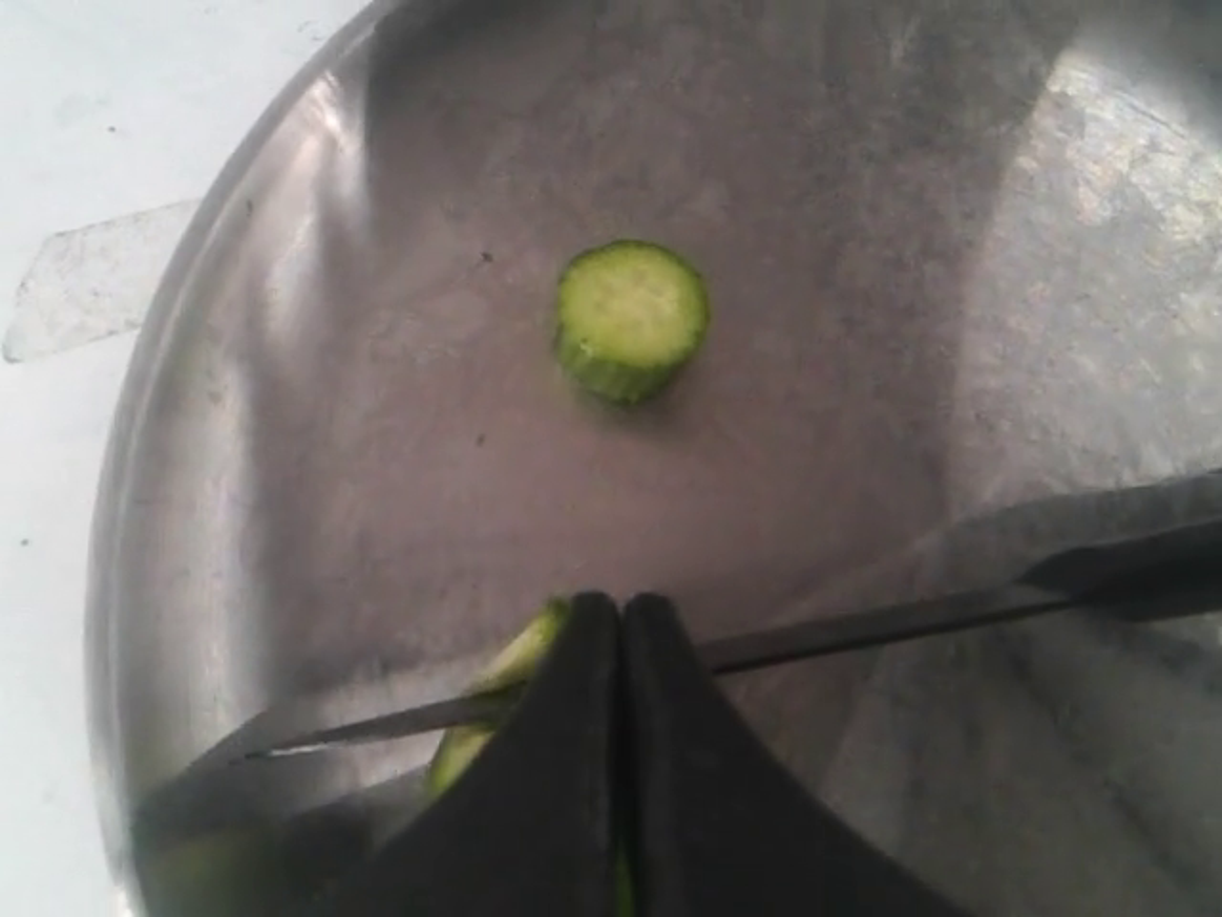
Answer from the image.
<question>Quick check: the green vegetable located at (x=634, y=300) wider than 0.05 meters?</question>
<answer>nope</answer>
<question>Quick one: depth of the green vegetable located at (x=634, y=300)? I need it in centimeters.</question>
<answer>14.7 centimeters</answer>
